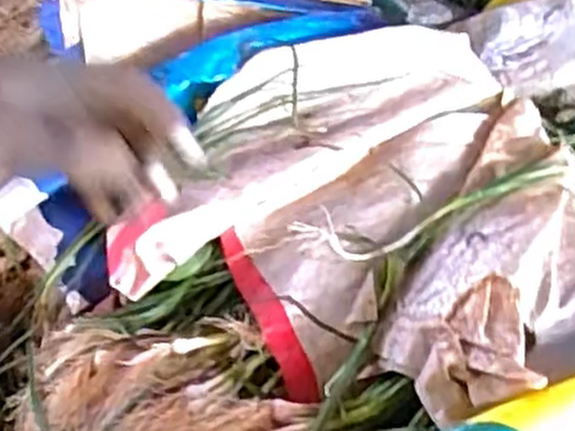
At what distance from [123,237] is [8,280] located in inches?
7.22

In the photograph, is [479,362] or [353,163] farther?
[353,163]

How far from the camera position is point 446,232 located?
2.353ft

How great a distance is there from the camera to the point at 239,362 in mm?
627

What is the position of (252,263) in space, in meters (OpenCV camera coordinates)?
(-0.030, 0.041, 0.695)

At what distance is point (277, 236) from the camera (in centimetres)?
72.2

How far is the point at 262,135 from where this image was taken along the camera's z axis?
0.820 meters

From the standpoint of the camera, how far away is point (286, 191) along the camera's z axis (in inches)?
29.65

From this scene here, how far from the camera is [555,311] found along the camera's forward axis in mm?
645

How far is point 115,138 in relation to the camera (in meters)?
0.357

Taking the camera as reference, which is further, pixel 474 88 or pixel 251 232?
pixel 474 88

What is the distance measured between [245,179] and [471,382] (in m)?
0.291

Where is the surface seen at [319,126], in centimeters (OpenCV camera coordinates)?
(3.3, -9.2, 82.1)

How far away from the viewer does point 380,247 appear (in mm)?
711

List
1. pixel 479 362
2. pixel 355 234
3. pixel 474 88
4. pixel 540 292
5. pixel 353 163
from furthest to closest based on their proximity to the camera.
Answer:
pixel 474 88
pixel 353 163
pixel 355 234
pixel 540 292
pixel 479 362

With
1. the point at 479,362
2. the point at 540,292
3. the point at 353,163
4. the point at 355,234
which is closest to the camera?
the point at 479,362

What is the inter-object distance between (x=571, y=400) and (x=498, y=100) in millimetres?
446

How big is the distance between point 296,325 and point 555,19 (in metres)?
0.766

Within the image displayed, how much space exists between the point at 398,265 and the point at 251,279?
0.128m

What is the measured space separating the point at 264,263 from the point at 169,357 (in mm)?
117

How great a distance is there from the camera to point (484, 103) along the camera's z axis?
2.968 ft

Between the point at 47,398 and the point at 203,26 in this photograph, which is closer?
the point at 47,398

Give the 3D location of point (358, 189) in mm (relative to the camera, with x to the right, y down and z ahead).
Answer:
(69, -25, 775)
